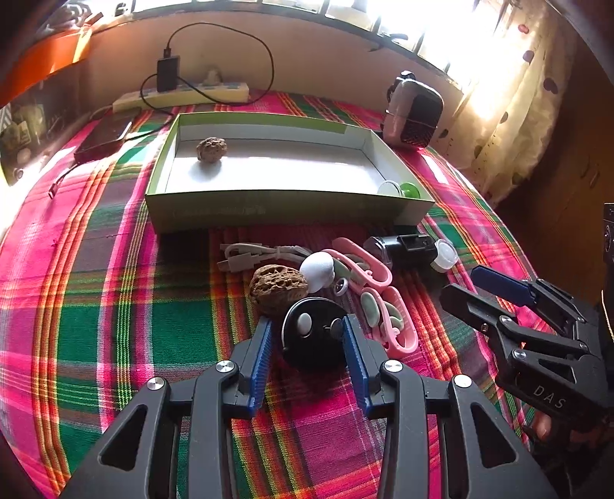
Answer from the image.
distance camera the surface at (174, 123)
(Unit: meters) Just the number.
0.172
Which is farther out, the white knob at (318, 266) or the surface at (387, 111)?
surface at (387, 111)
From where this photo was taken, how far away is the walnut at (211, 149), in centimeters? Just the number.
18.4
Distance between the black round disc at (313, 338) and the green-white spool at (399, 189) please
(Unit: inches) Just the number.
6.0
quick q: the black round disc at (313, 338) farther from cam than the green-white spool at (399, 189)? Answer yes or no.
No
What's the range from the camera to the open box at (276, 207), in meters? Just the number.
0.157
